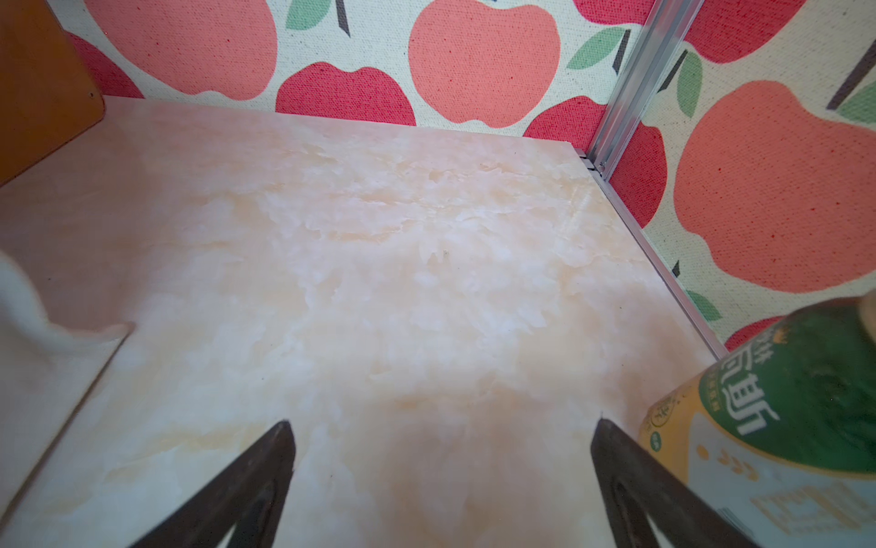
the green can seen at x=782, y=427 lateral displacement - 0.11 metres right.
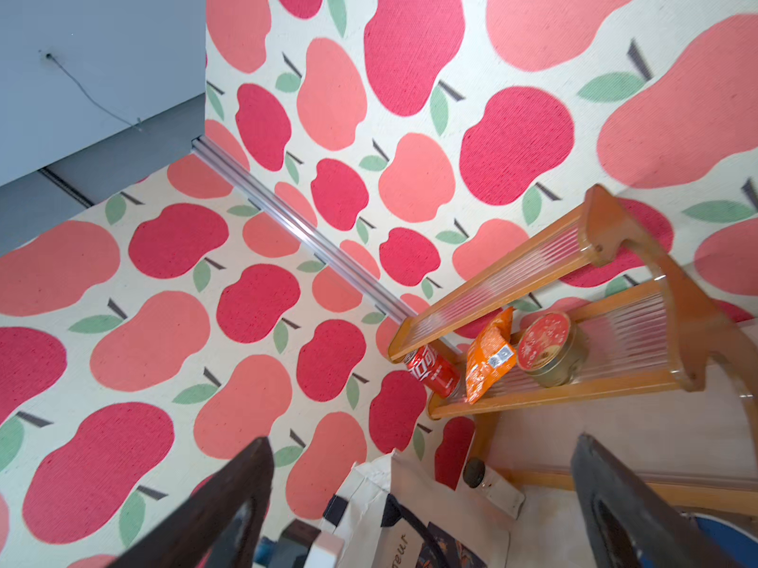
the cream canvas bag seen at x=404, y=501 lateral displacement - 0.02 metres left.
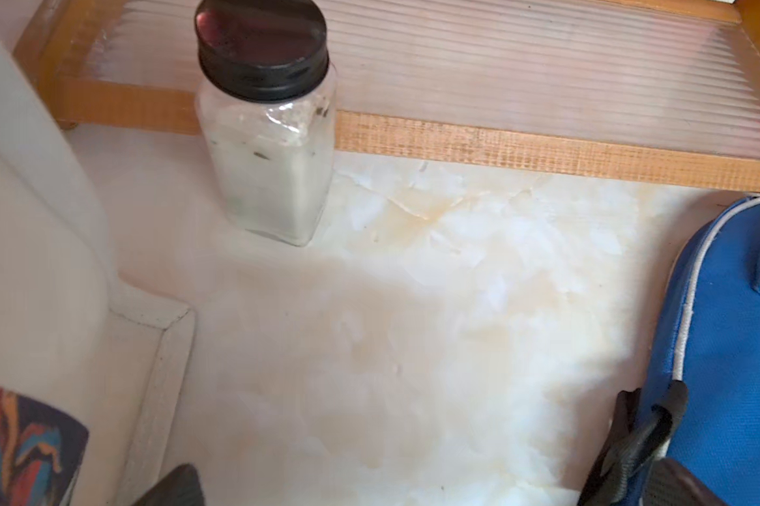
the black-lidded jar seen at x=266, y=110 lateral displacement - 0.05 metres left.
